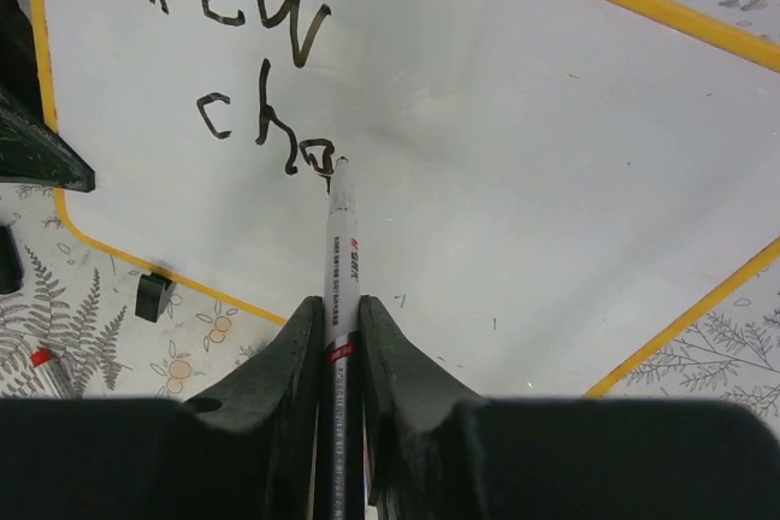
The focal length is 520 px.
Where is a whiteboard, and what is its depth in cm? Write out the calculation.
Location: (589, 158)
Edges: (45, 4), (733, 269)
Size in pixels = √((733 - 45)² + (269 - 4)²) = 737 px
Real size ≈ 28.7 cm
Distance = focal length · real size / size in pixels = 520 · 28.7 / 737 = 20.2 cm
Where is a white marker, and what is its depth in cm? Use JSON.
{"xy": [341, 417], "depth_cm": 10.8}
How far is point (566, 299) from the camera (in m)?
0.231
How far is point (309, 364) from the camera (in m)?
0.099
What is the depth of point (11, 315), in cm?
30.3
